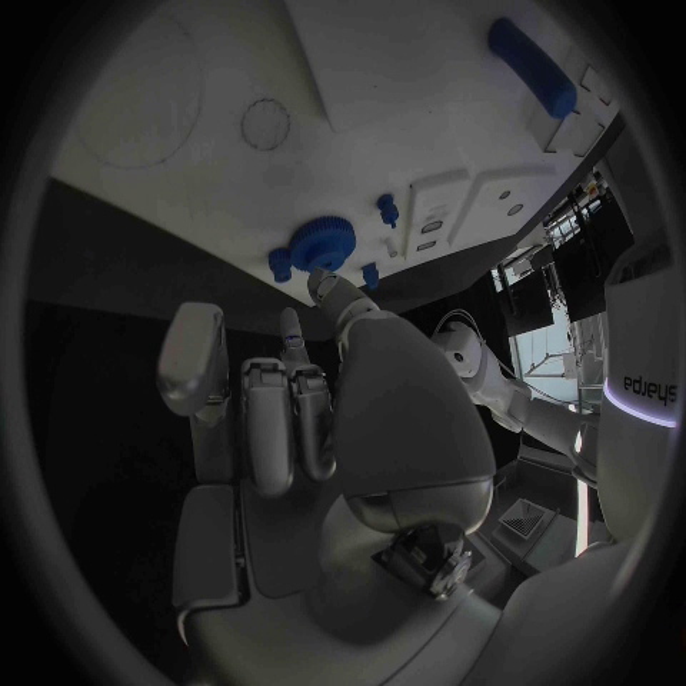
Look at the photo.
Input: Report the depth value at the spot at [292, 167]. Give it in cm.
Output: It's about 9.0 cm away.
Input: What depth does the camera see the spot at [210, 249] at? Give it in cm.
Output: It's 12.3 cm away.
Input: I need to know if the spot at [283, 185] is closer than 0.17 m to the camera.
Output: Yes.
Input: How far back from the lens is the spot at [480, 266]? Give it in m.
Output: Approximately 0.384 m.
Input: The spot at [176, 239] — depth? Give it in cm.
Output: Maybe 9.9 cm.
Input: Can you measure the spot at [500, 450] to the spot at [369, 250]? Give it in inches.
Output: Roughly 57.7 in in a straight line.
